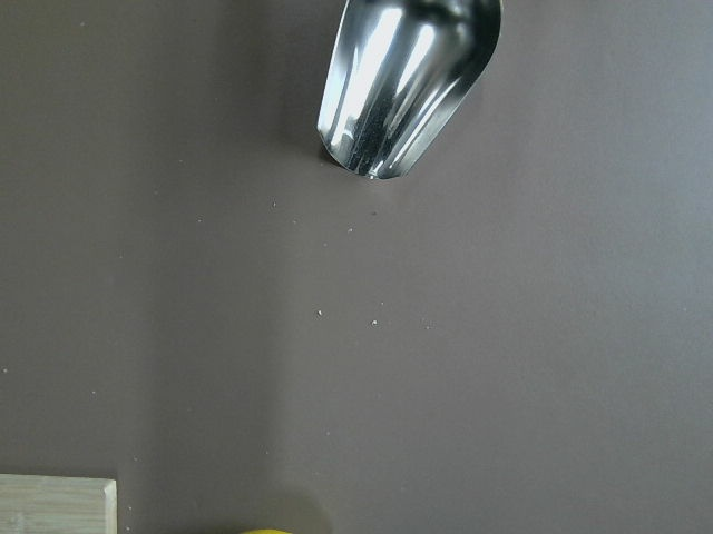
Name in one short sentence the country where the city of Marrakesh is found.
Marrakesh is in Morocco.
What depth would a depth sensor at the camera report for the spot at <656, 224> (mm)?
363
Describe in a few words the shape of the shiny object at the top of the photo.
curved, tapered open trough
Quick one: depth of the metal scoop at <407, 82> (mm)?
334
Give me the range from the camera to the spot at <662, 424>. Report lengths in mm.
370
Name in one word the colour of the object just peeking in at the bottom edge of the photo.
yellow
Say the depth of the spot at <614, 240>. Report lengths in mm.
363
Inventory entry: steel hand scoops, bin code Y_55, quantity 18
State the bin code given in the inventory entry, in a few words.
Y_55
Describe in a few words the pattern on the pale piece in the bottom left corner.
fine wood grain lines
